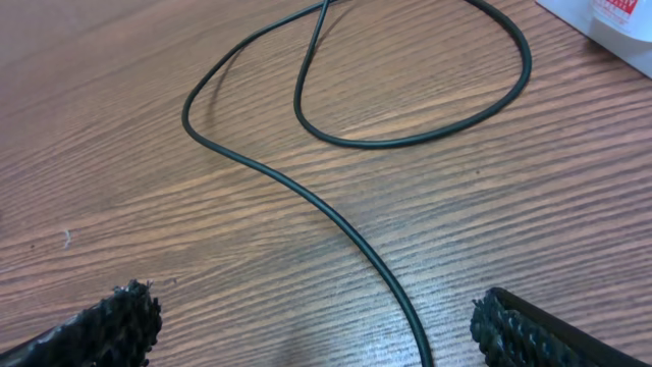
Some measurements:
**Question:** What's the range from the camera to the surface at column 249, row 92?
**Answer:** 27.6 cm

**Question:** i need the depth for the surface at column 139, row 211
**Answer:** 23.5 cm

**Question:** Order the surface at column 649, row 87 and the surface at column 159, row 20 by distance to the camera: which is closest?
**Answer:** the surface at column 649, row 87

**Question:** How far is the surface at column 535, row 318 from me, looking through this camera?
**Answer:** 7.4 cm

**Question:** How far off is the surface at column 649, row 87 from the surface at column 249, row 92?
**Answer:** 25.5 cm

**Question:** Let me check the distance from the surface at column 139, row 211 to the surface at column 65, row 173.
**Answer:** 11.9 cm

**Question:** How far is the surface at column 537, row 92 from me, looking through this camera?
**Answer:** 18.8 cm

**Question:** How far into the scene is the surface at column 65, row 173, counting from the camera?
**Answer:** 29.4 cm

